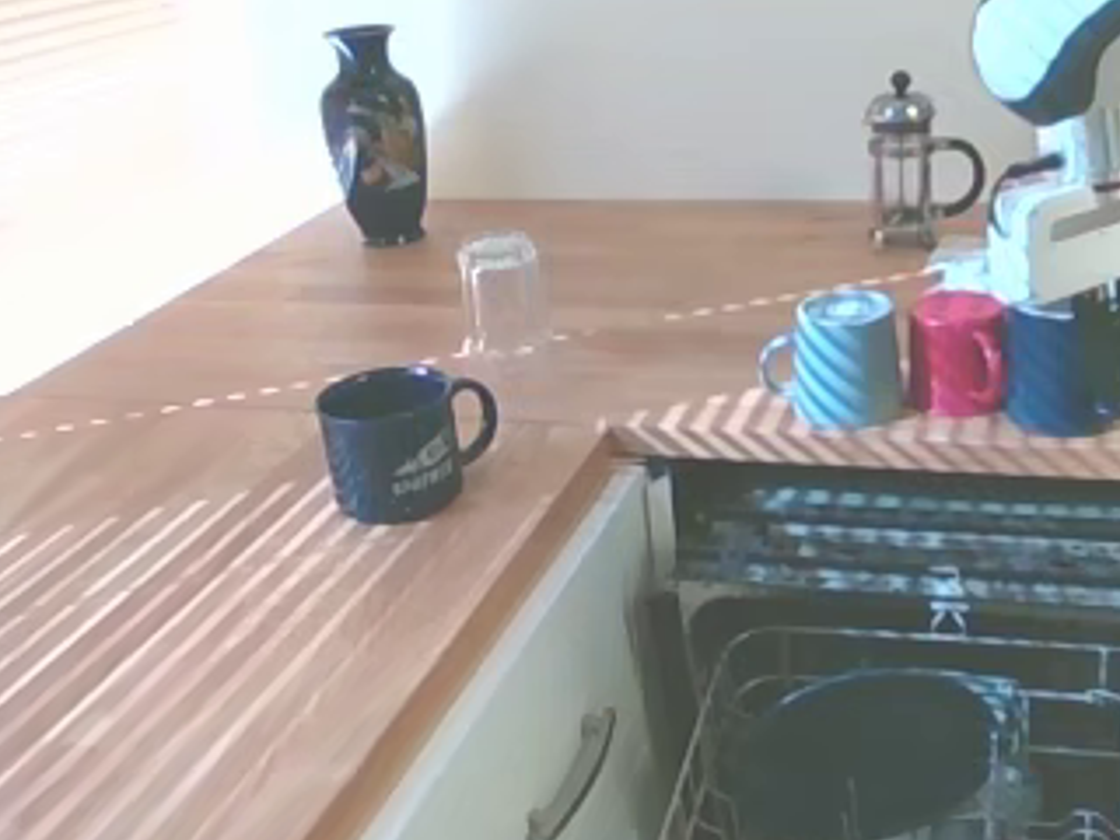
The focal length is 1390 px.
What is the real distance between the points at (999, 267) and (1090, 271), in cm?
6.7
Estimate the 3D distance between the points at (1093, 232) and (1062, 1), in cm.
21.9
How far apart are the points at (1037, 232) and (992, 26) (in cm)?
16.2
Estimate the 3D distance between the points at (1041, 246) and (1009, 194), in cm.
4.1
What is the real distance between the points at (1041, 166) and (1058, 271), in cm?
7.2
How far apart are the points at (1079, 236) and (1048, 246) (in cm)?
3.0
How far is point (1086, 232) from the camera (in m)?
0.959
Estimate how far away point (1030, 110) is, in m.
0.837
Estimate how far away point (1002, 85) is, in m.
0.839
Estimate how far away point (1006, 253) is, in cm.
94.3
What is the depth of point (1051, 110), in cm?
82.9
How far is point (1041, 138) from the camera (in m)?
0.960
